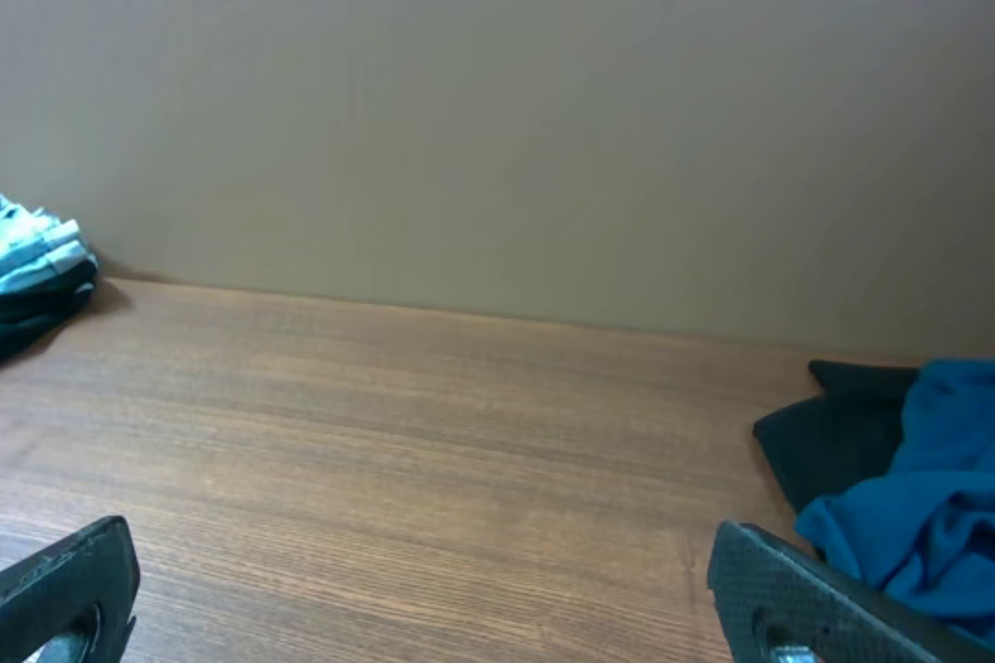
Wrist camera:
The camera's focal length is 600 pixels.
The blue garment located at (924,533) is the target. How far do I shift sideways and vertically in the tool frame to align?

Right: 0.225 m / down: 0.129 m.

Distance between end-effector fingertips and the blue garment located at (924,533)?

Approximately 0.295 m.

